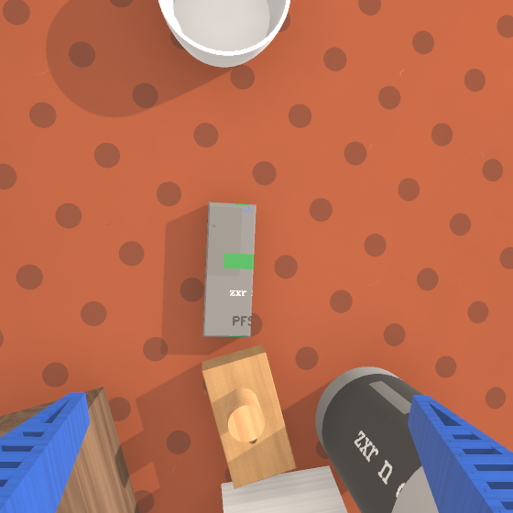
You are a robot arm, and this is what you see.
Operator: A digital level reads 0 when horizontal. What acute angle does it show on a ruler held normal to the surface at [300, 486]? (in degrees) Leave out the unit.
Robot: 16
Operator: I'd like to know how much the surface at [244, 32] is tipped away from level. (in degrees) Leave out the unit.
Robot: 0
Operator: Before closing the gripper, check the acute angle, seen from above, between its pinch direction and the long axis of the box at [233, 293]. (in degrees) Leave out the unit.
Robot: 88
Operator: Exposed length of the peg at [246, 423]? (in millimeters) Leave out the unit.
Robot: 26
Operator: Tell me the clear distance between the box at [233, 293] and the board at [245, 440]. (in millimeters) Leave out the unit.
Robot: 9
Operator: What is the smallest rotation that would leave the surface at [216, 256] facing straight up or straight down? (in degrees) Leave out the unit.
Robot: 0
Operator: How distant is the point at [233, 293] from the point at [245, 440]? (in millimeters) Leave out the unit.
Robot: 75
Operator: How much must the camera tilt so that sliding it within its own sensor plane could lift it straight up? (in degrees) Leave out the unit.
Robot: 83
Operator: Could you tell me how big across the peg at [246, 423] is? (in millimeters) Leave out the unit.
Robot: 18
